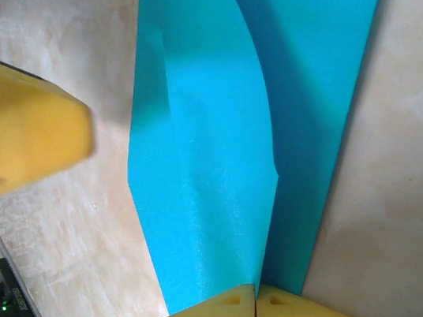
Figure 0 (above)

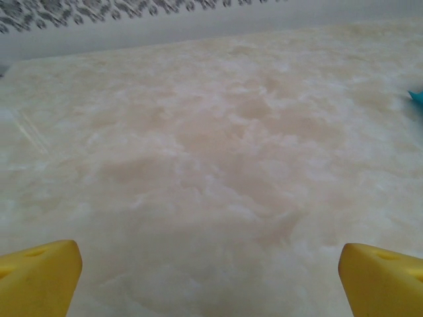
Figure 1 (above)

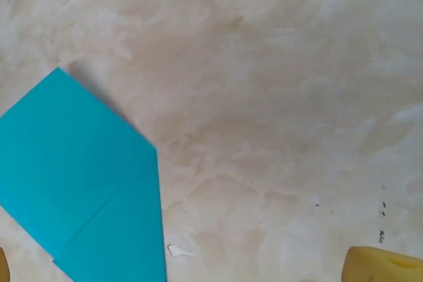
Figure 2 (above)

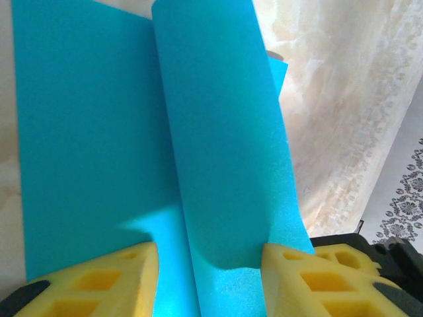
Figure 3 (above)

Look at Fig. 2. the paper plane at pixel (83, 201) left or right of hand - left
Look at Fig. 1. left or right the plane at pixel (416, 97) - right
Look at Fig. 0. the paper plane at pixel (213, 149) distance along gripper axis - 2 cm
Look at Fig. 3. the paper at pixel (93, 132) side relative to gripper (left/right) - left
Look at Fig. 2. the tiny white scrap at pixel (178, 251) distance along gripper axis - 9 cm
